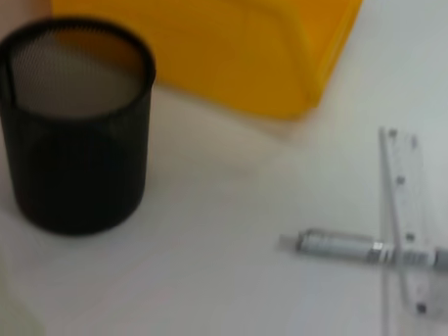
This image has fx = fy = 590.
Question: 20 centimeters: is the pen holder at (77, 125) wider than that?
Answer: no

Question: Report the longest visible dimension of the pen holder at (77, 125). [centimeters] A rough figure will do.
Answer: 13 centimeters

Question: From where the camera stands, is the ruler at (404, 199) or the pen holder at (77, 125) closer?
Answer: the pen holder

